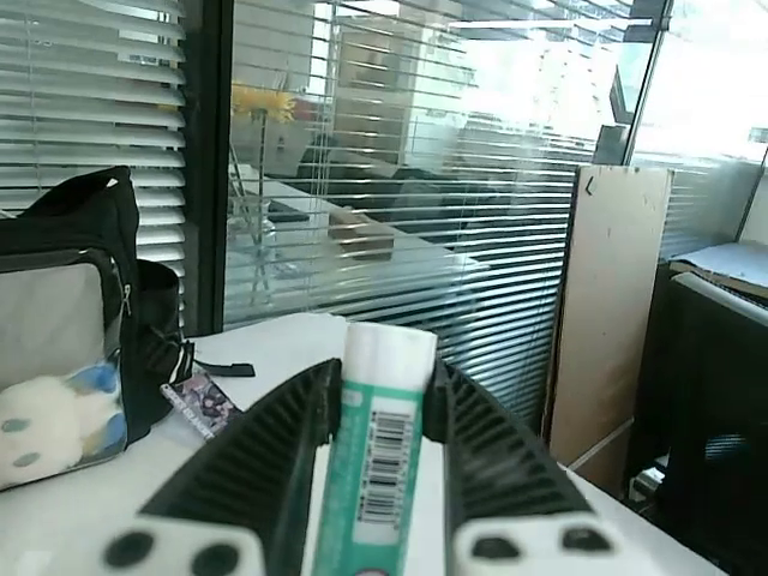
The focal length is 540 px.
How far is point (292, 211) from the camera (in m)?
0.743
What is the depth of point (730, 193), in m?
1.443
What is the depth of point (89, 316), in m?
0.414
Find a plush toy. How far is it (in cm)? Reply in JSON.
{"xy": [60, 423], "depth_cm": 40.7}
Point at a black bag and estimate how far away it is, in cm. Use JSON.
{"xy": [91, 345], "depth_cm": 42.1}
